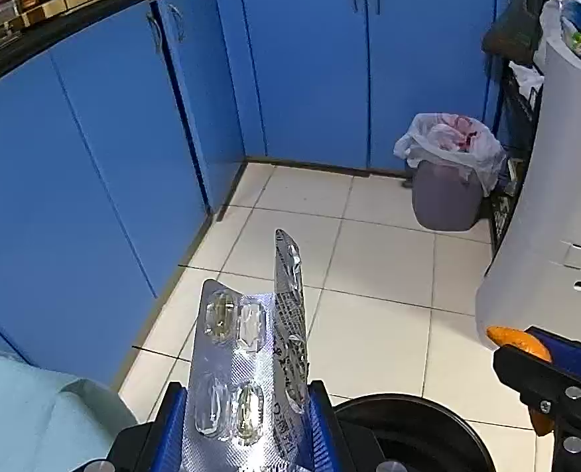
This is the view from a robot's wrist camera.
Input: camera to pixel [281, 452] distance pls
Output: Approximately 10.5 centimetres.
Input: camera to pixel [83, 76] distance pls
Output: Approximately 67.8 centimetres.
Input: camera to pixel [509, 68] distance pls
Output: Approximately 97.5 centimetres.
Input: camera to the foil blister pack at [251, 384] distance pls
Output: Approximately 11.9 centimetres.
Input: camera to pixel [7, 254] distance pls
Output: Approximately 55.5 centimetres.
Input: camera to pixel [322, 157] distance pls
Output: Approximately 147.6 centimetres.
